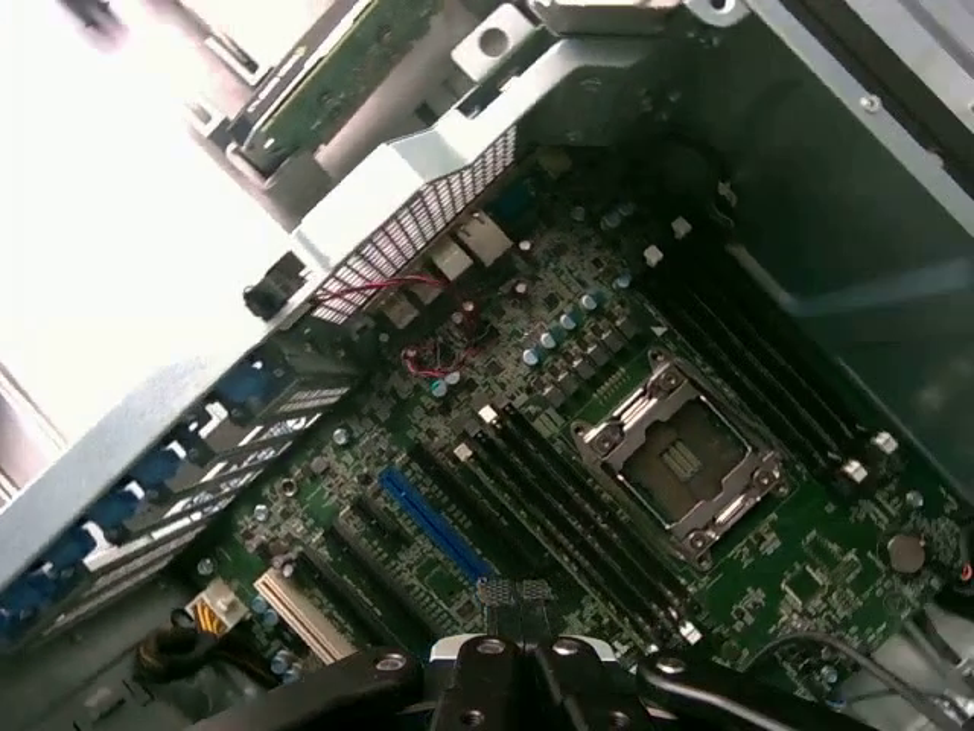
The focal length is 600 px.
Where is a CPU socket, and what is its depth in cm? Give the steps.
Pixel: (688, 457)
Opposite edges: (625, 398), (743, 515)
Apparent span = √((743 − 625)² + (515 − 398)²) = 166 px
True span ≈ 8.6 cm
Depth = focal length × true span ÷ apparent span = 600 × 8.6 ÷ 166 = 31.1 cm
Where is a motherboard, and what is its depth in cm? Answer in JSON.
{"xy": [589, 442], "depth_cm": 31.1}
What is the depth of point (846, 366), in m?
0.304
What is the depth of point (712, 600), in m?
0.313
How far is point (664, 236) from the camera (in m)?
0.302
